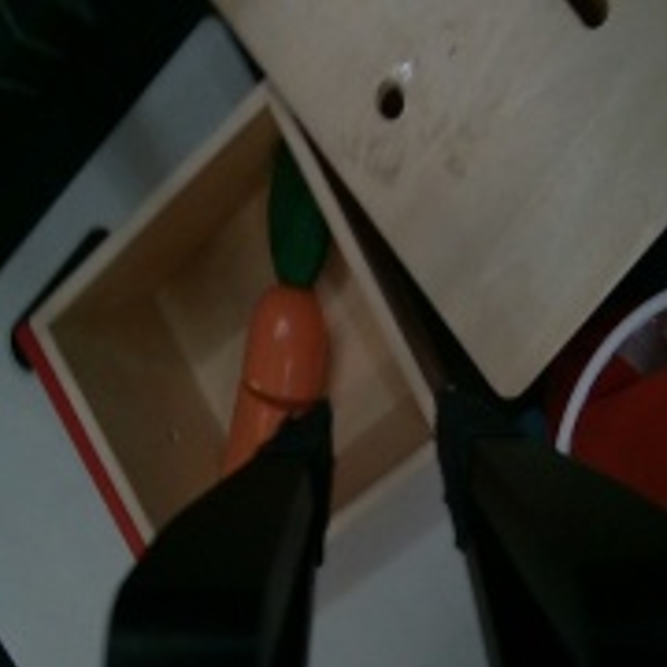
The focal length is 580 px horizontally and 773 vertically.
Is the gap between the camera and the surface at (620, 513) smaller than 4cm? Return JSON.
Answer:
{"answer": false}
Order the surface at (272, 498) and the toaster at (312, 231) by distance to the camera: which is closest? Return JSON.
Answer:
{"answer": null}
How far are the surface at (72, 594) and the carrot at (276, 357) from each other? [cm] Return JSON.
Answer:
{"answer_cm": 17.5}
